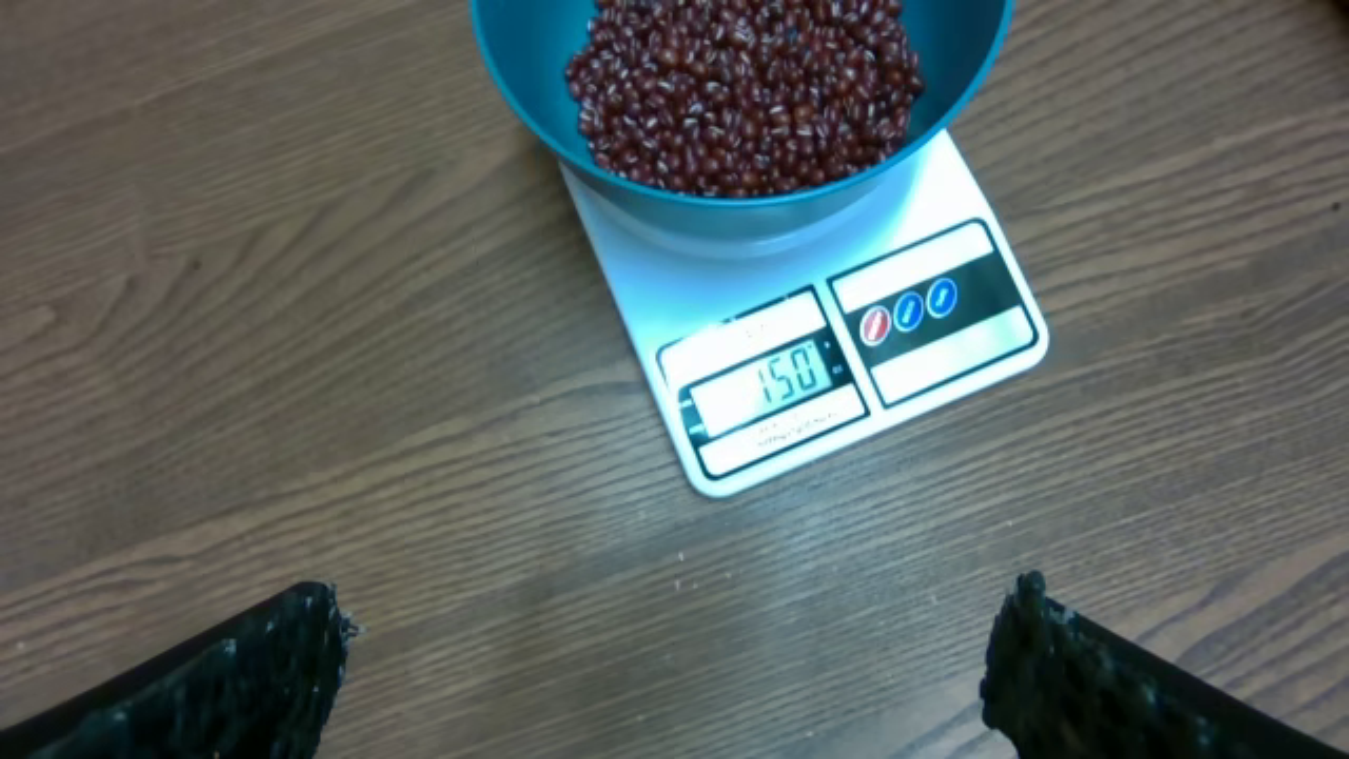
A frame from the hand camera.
Judging by the image, how wide do you think the display is? Use inches. Reply in plain English.
Close to 0.8 inches.
Give an estimate of the overall length of the display. Use inches. Reply in plain English.
2.0 inches or so.
